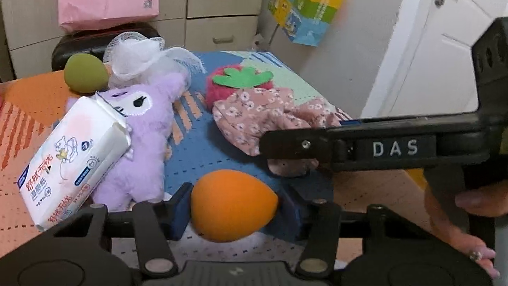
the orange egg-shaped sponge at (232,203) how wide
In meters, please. 0.043 meters
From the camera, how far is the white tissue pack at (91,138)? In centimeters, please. 12.8 centimeters
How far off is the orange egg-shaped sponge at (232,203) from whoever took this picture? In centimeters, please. 11.8 centimeters
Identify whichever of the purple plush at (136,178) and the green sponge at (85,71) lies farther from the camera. the green sponge
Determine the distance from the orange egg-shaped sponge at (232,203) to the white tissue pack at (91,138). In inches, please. 3.2 inches
